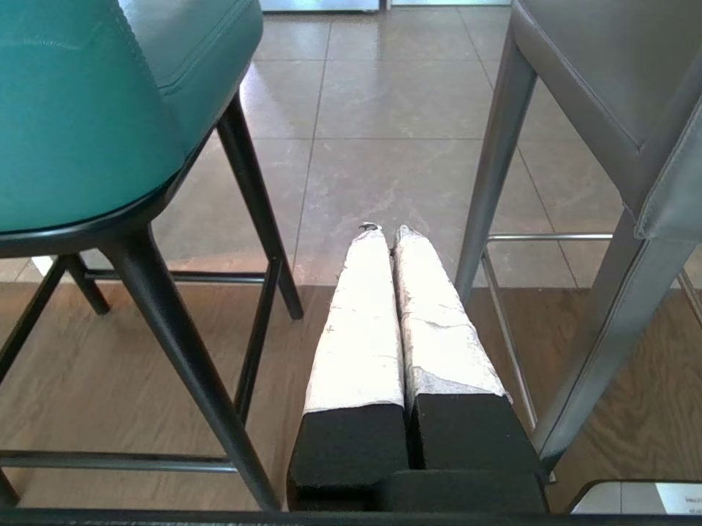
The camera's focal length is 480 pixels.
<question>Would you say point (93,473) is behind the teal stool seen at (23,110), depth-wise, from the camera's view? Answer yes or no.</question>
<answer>Yes</answer>
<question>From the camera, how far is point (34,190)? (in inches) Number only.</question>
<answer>11.0</answer>
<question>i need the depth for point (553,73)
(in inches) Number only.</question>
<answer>18.6</answer>
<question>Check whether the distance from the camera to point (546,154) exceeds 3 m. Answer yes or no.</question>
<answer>No</answer>
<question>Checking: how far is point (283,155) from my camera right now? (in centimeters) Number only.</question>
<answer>137.8</answer>
